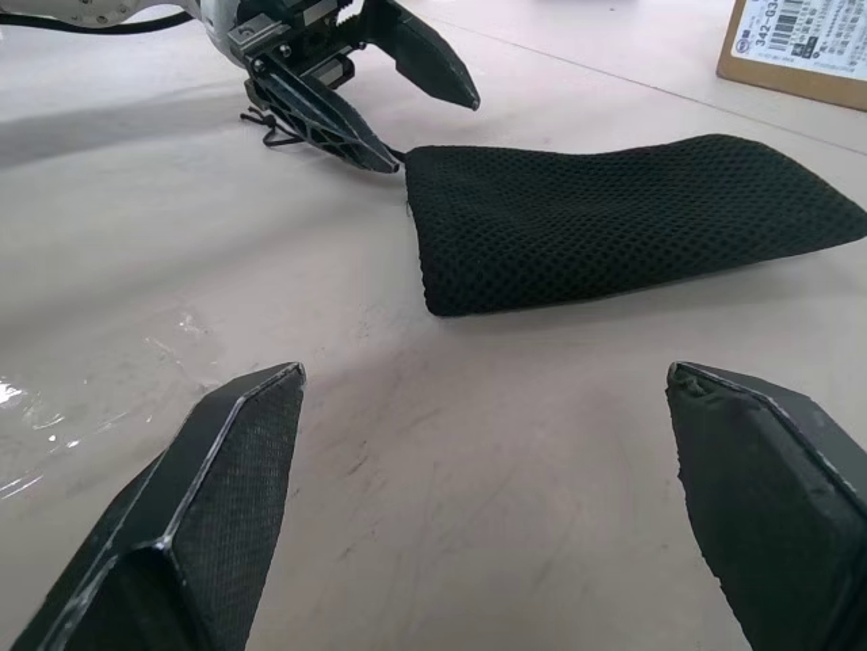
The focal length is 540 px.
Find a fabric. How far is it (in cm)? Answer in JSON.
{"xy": [524, 229], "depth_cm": 17.7}
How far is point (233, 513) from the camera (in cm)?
6.7
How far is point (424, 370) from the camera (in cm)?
15.1
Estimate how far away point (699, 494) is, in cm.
8.6
